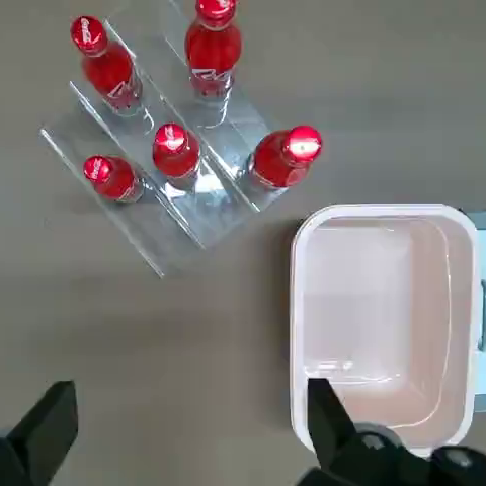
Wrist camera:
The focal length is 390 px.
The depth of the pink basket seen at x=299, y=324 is 0.492 meters.
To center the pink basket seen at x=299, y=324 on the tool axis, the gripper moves 0.110 meters to the right and 0.084 meters down.
